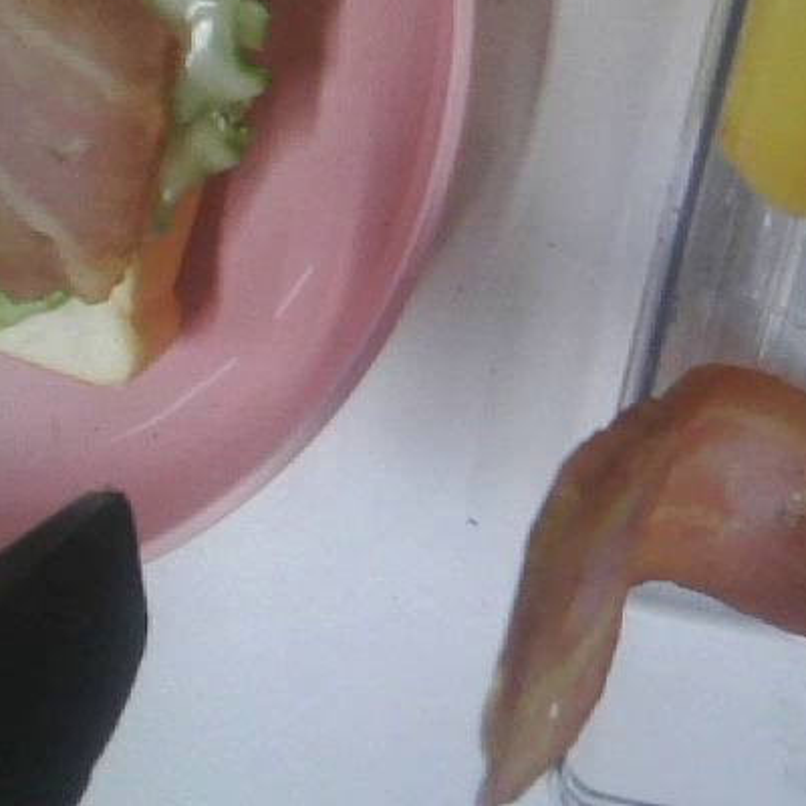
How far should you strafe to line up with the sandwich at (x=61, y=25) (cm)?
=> left by 6.0 centimetres
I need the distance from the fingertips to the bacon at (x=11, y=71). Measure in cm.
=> 9.7 centimetres
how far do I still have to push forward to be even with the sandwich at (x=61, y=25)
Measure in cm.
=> 4.6 centimetres
